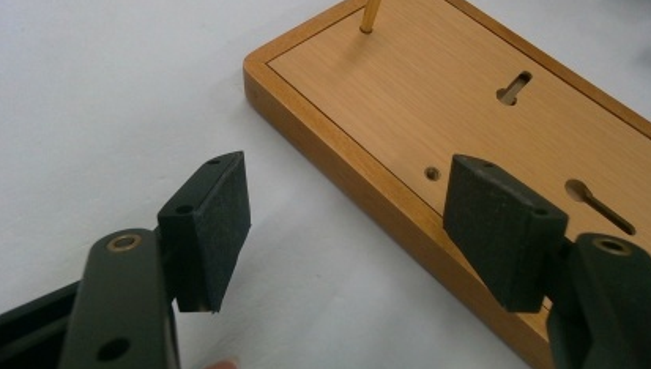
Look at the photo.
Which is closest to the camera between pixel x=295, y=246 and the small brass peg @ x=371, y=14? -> Pixel x=295, y=246
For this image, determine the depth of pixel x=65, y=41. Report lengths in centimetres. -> Roughly 15.4 cm
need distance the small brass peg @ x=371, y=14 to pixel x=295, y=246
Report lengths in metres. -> Roughly 0.104 m
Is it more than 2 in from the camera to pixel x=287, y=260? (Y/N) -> Y
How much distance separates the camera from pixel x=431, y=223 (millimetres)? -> Roughly 110 mm
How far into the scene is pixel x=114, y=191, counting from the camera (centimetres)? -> Roughly 12.3 cm
